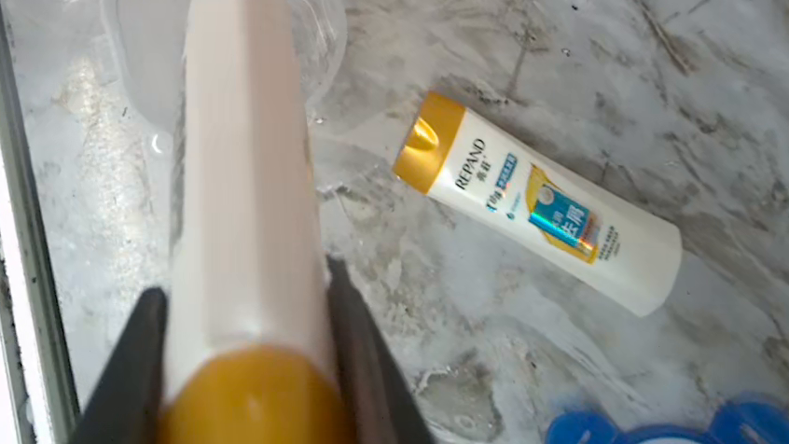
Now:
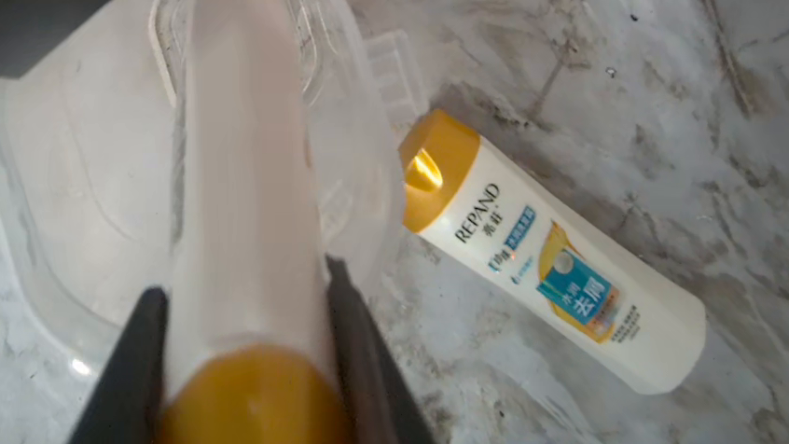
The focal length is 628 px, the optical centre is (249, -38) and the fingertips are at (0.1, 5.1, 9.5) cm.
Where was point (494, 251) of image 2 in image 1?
[488, 193]
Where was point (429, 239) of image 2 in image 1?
[438, 198]
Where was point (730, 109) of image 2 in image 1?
[670, 70]
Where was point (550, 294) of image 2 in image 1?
[541, 224]
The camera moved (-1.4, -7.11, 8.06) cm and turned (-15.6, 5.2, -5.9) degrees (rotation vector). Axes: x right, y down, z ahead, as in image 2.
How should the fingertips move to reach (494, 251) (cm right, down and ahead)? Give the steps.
Match in image 1: (488, 193)
Lens distortion: small
Without the rotation = (488, 193) rotated by (15.6, -5.2, 5.9) degrees = (398, 27)
Disparity in y = 27 - 251 = -224 px
Pixels from centre = 27 - (-38) = 65 px
Depth = (focal length * move down - pixels from centre * move ahead) / disparity = (628 * (-7.11) - 65 * 8.06) / (-224) = (-4465.08 - 523.9) / (-224) = -4988.98 / (-224) = 22.3 cm
Right of the camera: about 8.7 cm
Down from the camera: about 9.6 cm
Offset = (right, down, depth) - fingertips = (8.7, 9.6, 22.3) - (0.1, 5.1, 9.5) = (8.6, 4.5, 12.8) cm
Between the fingers? no
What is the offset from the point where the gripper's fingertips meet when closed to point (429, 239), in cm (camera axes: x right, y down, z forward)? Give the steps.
Match in image 1: (438, 198)
Lens distortion: small
Without the rotation = (438, 198) rotated by (15.6, -5.2, 5.9) degrees = (353, 28)
Disparity in y = 28 - 239 = -211 px
Pixels from centre = 28 - (-38) = 66 px
Depth = (focal length * move down - pixels from centre * move ahead) / disparity = (628 * (-7.11) - 66 * 8.06) / (-211) = (-4465.08 - 531.96) / (-211) = -4997.04 / (-211) = 23.7 cm
Right of the camera: about 6.8 cm
Down from the camera: about 9.7 cm
Offset = (right, down, depth) - fingertips = (6.8, 9.7, 23.7) - (0.1, 5.1, 9.5) = (6.7, 4.6, 14.2) cm
Between the fingers? no
